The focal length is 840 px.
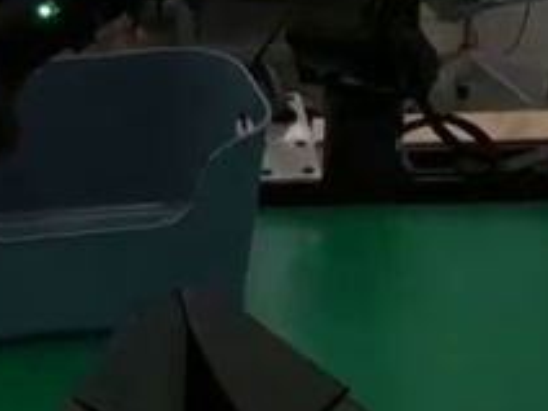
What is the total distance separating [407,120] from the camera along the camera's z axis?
66.2 centimetres

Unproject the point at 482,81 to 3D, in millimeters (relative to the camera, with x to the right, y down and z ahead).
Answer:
(744, -463, 3334)

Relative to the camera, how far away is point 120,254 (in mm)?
444

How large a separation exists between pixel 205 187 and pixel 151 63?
17.8 cm

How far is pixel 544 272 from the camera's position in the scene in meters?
0.553

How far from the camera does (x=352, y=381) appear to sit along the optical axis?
45.0 centimetres

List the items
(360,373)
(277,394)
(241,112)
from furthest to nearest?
(241,112) > (360,373) > (277,394)

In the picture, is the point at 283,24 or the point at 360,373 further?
the point at 283,24

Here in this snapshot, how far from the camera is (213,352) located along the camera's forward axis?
0.086 m

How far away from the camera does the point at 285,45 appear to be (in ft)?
2.057

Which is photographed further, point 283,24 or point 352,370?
point 283,24

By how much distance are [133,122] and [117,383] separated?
530 mm

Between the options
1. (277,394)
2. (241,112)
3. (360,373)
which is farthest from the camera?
(241,112)

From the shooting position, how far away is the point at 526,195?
25.44 inches

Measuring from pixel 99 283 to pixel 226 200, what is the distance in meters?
0.083

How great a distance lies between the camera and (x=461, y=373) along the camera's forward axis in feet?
1.511

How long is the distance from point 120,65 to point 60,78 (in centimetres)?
4.3

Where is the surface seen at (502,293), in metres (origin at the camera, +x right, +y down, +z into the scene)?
(0.129, 0.051, 0.530)

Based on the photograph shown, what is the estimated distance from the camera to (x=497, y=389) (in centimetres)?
44.8

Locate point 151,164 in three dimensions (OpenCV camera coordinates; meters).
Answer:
(-0.091, -0.030, 0.607)

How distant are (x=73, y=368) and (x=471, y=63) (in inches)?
126.20

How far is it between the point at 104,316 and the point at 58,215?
15.6cm

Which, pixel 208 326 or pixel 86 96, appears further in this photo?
pixel 86 96
